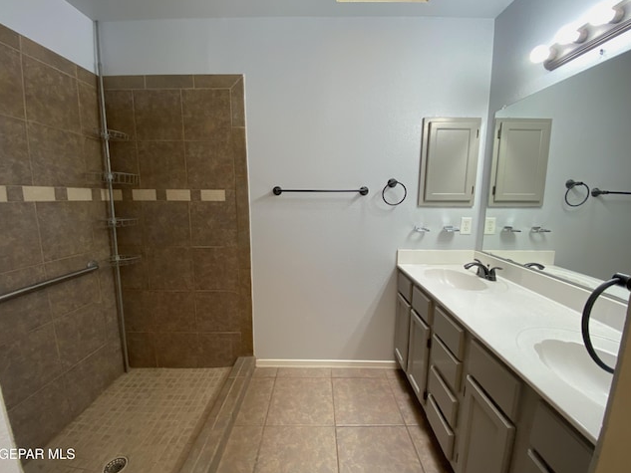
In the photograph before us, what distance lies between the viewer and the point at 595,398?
780mm

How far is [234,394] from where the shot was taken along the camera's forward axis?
1.65 metres

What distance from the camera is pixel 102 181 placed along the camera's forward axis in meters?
1.75

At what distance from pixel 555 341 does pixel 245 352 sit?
1875 mm

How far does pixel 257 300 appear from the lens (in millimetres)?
1950

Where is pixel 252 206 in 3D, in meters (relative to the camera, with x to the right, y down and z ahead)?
(-0.47, -0.22, 1.86)

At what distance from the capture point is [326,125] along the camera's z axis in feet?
5.85

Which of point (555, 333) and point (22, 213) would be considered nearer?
point (555, 333)

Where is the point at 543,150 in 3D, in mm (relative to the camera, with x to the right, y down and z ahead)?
(1245, -467, 1358)

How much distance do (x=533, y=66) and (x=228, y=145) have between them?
6.34 feet

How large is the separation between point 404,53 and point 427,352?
1.94 m

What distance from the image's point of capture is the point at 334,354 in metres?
2.00

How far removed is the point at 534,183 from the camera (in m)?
1.42

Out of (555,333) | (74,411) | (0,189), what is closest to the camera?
(555,333)

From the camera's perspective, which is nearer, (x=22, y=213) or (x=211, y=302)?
(x=22, y=213)

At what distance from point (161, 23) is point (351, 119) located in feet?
4.73

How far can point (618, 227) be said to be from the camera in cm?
102

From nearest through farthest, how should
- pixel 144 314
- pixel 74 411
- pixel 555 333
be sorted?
pixel 555 333 < pixel 74 411 < pixel 144 314

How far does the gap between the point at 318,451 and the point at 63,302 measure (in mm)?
1719

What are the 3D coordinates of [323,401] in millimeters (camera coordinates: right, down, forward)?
(54, 1126, 1692)

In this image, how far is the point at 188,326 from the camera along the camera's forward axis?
76.5 inches

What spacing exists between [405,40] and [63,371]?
3013mm

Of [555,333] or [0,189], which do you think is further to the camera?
[0,189]
